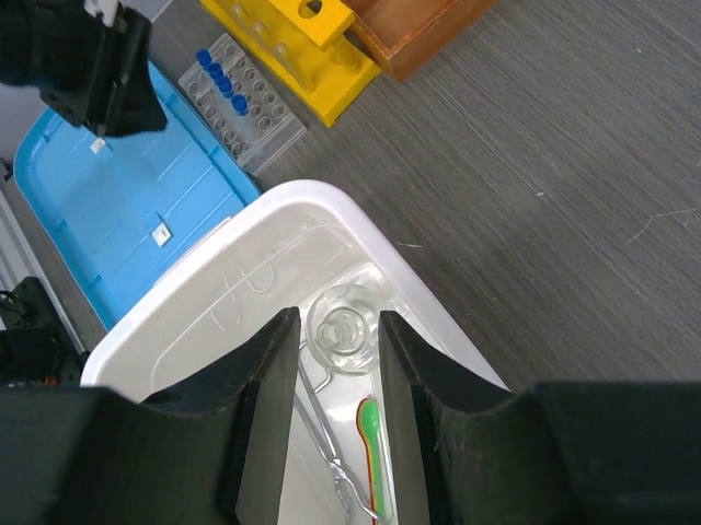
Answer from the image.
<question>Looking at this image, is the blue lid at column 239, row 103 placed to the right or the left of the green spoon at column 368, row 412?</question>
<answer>left</answer>
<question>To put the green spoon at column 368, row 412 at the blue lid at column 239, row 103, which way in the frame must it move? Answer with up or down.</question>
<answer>up</answer>
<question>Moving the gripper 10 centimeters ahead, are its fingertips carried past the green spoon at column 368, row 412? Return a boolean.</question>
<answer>True</answer>
